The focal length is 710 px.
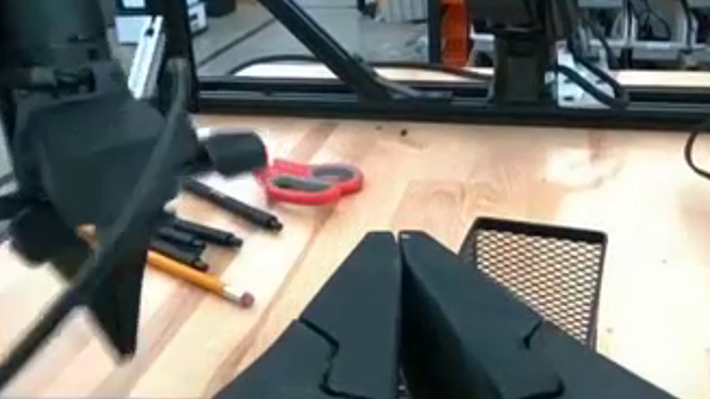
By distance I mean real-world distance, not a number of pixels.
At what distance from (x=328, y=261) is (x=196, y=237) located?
0.334ft

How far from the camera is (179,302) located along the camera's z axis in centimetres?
43.5

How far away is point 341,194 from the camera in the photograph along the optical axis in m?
0.55

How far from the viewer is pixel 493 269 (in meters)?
0.30

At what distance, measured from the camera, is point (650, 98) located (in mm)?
652

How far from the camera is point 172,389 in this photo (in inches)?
14.43

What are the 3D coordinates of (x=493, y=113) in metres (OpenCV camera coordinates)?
(0.129, -0.081, 0.661)

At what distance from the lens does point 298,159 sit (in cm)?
62.0

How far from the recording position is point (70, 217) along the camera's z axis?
0.907 feet

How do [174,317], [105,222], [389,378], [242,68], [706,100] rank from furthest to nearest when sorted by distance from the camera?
[242,68], [706,100], [174,317], [105,222], [389,378]

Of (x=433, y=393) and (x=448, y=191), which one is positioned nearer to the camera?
(x=433, y=393)

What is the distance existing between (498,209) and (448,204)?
37mm

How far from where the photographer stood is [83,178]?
27.5 cm

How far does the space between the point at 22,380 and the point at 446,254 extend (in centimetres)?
35.1

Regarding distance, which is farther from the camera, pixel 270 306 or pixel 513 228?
pixel 270 306

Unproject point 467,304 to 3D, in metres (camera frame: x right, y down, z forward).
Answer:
(0.012, 0.011, 0.079)

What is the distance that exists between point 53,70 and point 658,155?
1.574ft

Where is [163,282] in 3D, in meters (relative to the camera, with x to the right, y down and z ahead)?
(-0.124, 0.054, 0.456)

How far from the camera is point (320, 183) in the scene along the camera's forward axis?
0.56 meters

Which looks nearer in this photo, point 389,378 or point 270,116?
point 389,378

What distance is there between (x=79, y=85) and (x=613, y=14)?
85.15 inches

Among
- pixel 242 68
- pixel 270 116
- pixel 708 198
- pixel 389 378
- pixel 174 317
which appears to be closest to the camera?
pixel 389 378

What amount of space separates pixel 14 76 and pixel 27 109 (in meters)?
0.01
